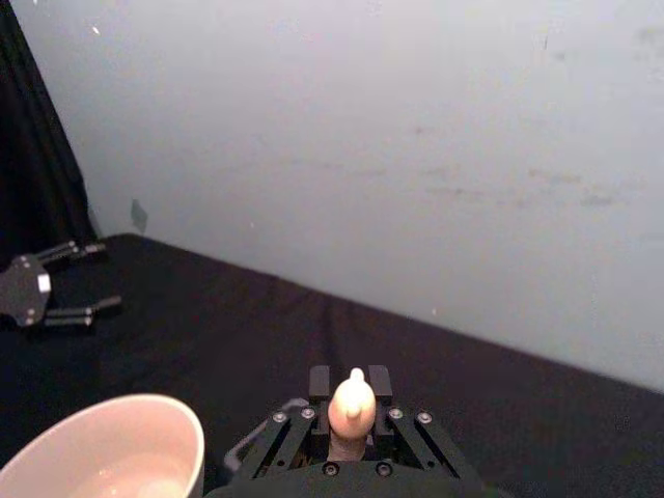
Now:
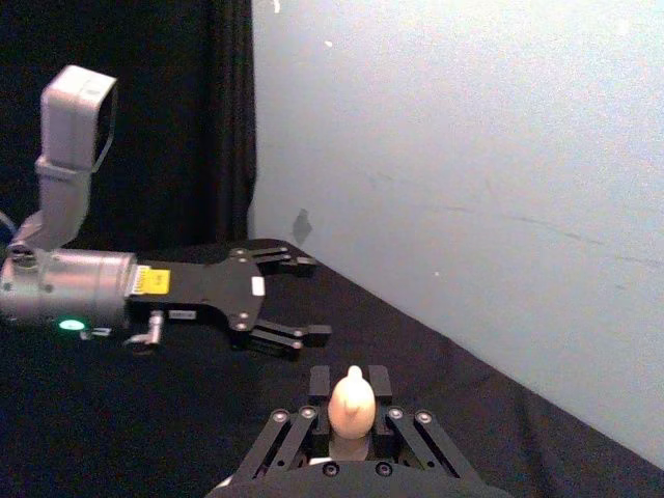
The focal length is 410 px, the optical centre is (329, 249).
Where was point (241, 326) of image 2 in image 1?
[29, 321]
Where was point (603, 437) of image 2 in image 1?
[386, 315]
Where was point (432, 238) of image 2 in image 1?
[238, 196]
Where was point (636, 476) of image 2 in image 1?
[402, 334]
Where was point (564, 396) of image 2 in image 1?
[361, 294]
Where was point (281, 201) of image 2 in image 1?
[112, 196]
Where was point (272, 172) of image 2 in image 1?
[94, 170]
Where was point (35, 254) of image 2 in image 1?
out of view
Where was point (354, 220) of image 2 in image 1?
[177, 197]
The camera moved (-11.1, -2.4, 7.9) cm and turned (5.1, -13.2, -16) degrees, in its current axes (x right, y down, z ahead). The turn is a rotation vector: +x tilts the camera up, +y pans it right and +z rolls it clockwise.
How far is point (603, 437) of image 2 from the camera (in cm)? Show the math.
Match in image 1: (386, 315)
Lens distortion: small
With the camera's turn undone = (386, 315) rotated by (-5.1, 13.2, 16) degrees = (460, 386)
Disparity in x = 460 - 603 = -143 px
Pixels from centre = 460 - 329 = 131 px
Depth = (focal length * move right - pixels from centre * move ahead) / disparity = (410 * (-11.1) - 131 * 7.9) / (-143) = (-4551 - 1034.9) / (-143) = -5585.9 / (-143) = 39.1 cm
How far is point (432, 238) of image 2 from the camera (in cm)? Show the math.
Match in image 1: (238, 196)
Lens distortion: small
With the camera's turn undone = (238, 196) rotated by (-5.1, 13.2, 16) degrees = (346, 224)
Disparity in x = 346 - 432 = -86 px
Pixels from centre = 346 - 329 = 17 px
Depth = (focal length * move right - pixels from centre * move ahead) / disparity = (410 * (-11.1) - 17 * 7.9) / (-86) = (-4551 - 134.3) / (-86) = -4685.3 / (-86) = 54.5 cm
